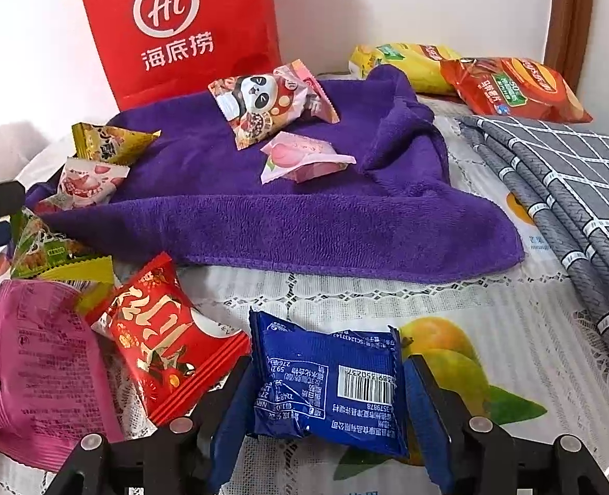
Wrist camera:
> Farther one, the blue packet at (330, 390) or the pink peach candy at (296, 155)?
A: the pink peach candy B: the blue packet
A
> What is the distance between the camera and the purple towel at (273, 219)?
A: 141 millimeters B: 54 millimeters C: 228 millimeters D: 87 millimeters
A
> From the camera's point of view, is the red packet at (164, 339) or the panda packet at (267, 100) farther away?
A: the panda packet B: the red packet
A
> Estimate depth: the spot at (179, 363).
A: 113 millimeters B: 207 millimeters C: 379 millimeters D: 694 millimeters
A
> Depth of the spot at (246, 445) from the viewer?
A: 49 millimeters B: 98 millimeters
B
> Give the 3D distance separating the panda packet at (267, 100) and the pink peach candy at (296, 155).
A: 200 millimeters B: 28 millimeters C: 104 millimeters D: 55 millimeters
C
